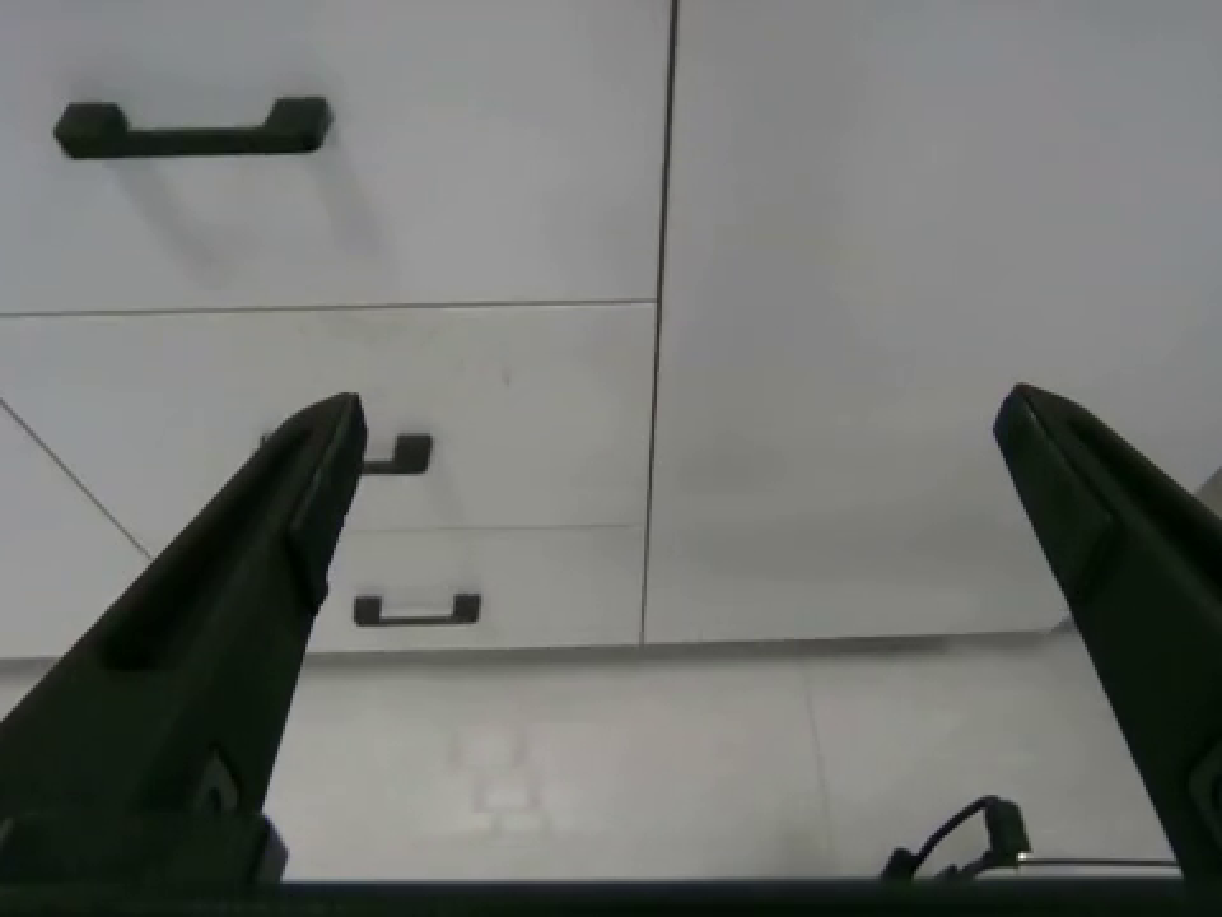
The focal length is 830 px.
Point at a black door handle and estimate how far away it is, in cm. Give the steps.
Pixel: (98, 136)
Edges: (54, 132), (329, 125)
Span in pixels = sqrt((329 - 54)**2 + (132 - 125)**2) = 275 px
True span ~ 10.5 cm
Distance = focal length * true span / span in pixels = 830 * 10.5 / 275 = 31.7 cm
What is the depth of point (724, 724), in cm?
80.1
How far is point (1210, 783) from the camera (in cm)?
8.1
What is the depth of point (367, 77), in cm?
31.4
